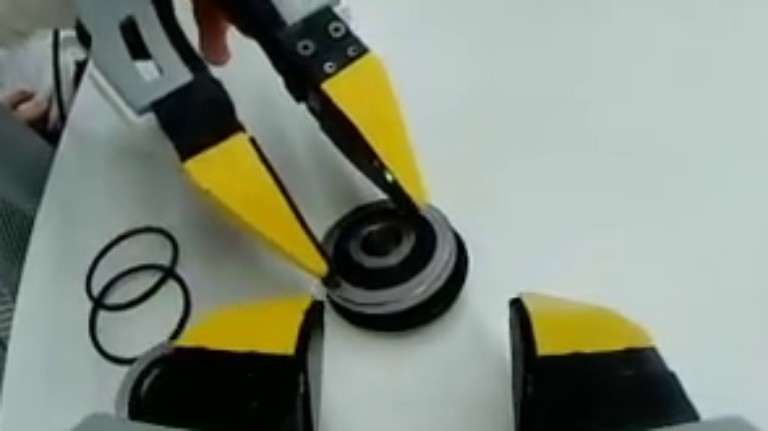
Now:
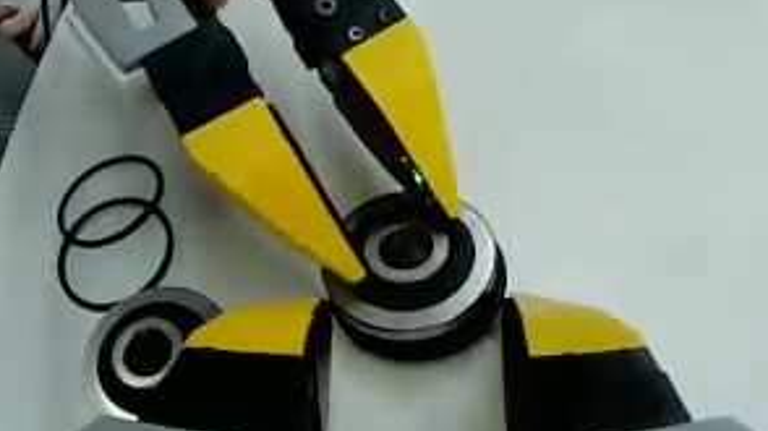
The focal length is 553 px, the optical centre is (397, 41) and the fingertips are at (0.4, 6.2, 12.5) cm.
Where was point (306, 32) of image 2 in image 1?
[292, 71]
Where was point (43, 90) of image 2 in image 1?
[63, 167]
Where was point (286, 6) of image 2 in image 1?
[274, 52]
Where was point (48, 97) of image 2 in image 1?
[69, 174]
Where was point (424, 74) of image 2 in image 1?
[387, 95]
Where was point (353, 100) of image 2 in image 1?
[335, 122]
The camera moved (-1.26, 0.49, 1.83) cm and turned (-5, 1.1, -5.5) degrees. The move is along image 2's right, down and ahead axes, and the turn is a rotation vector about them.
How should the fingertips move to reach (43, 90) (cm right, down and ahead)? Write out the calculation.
In image 1: (63, 167)
Lens distortion: too large to triangulate
Depth by eye ~ 23.6 cm
Right of the camera ~ -17.8 cm
Down from the camera ~ 2.5 cm
From the fingertips = (right, down, depth) - fingertips = (-17.8, 2.5, 23.6) - (0.4, 6.2, 12.5) = (-18.2, -3.7, 11.1) cm
Is that point where the fingertips would close? no
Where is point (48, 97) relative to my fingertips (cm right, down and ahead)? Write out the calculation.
In image 1: (69, 174)
Lens distortion: too large to triangulate
Depth by eye ~ 22.9 cm
Right of the camera ~ -16.9 cm
Down from the camera ~ 2.8 cm
From the fingertips = (right, down, depth) - fingertips = (-16.9, 2.8, 22.9) - (0.4, 6.2, 12.5) = (-17.3, -3.4, 10.4) cm
Is that point where the fingertips would close? no
